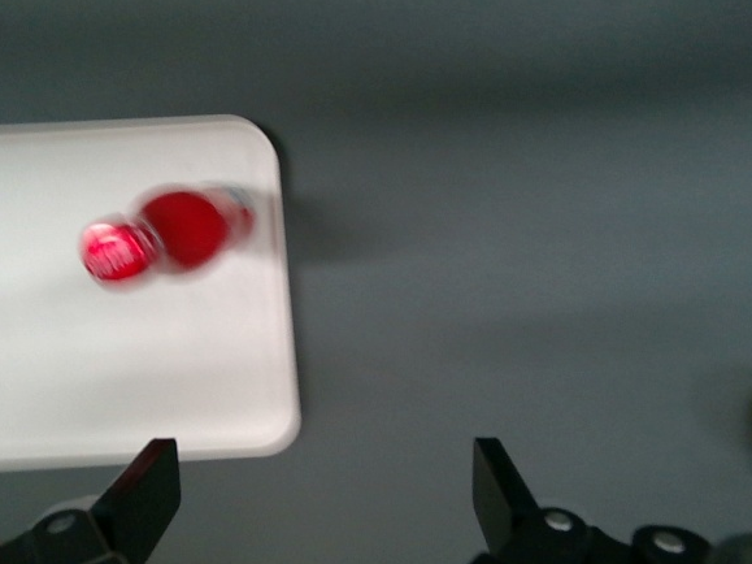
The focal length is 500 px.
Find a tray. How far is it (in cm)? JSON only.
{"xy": [86, 380], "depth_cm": 40.3}
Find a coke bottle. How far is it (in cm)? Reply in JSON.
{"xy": [170, 234], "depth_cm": 24.7}
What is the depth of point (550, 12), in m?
0.363
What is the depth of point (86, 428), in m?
0.411
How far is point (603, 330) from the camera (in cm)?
41.4
